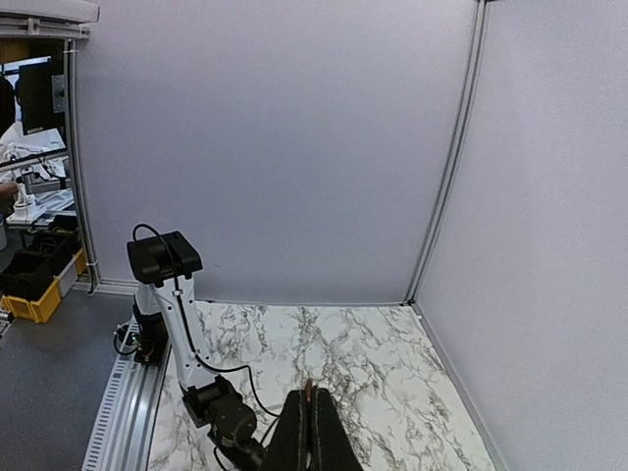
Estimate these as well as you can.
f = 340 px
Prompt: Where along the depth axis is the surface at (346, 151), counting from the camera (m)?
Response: 0.855 m

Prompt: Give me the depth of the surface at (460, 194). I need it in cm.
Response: 86.5 cm

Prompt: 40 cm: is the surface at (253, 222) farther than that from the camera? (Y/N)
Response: Y

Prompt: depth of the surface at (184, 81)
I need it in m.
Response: 0.715 m

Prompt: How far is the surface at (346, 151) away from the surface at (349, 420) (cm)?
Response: 64.5 cm

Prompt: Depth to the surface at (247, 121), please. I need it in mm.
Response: 783 mm

